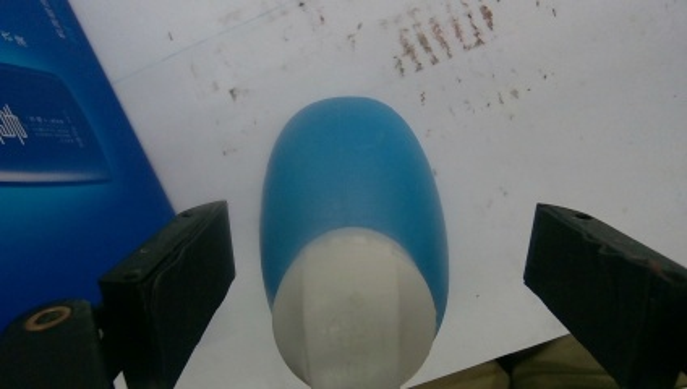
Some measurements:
Q1. How far away from the viewer does the spot at 334,21 sit (m)?
A1. ~0.239m

Q2. what depth is the spot at 473,72 at
Answer in m.
A2. ~0.241m

Q3. The spot at 588,252 vs the spot at 482,109: is the first one nearer the camera? (Y/N)
A3. Y

Q4. Compared with the spot at 566,91, is the spot at 107,195 farther from the camera? (Y/N)
A4. N

Q5. Please report the distance between the lens and the spot at 354,26. Answer in m.
A5. ~0.239m

Q6. distance from the spot at 107,195 to the spot at 354,26 (m)?
A6. ~0.188m

